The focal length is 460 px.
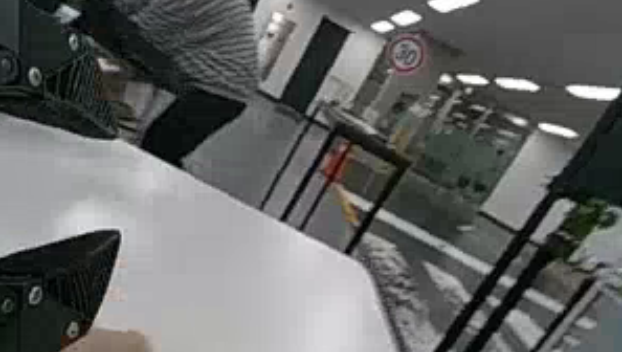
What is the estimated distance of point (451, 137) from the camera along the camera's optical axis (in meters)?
7.999

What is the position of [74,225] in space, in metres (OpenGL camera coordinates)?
(-0.243, -0.050, -0.447)

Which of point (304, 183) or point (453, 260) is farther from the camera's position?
point (453, 260)

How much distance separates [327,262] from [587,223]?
9.238 metres

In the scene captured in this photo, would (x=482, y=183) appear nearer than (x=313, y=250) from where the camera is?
No

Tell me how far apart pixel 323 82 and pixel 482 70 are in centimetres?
262.6

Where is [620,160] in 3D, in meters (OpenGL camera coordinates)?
(1.160, 0.058, -1.789)

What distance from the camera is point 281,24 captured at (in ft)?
26.350

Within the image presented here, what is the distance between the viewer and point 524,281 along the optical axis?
212.2 centimetres

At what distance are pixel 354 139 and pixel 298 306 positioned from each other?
4.318 ft

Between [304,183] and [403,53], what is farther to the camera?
[403,53]

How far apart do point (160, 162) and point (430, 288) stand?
3.508m

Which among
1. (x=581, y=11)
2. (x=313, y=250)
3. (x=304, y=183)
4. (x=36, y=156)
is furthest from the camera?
(x=581, y=11)

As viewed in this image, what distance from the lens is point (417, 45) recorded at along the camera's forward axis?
7453mm

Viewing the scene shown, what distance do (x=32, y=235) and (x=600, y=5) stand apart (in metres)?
5.315

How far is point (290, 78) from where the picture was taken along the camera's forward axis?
321.05 inches

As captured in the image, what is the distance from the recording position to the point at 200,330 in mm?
406

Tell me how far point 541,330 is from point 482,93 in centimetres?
445.6

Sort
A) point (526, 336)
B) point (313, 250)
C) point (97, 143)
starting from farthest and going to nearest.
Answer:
point (526, 336), point (313, 250), point (97, 143)

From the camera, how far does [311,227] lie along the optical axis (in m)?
3.741

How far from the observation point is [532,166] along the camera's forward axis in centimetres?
758.8

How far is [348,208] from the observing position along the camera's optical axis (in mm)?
4992

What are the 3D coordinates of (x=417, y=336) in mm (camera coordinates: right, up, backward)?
(648, -985, -2825)
